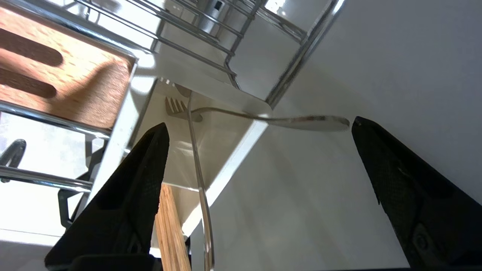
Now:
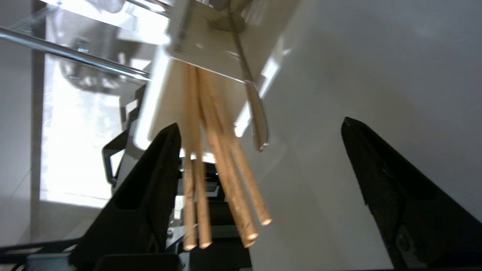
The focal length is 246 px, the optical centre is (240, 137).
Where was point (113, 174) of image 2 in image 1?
[70, 217]
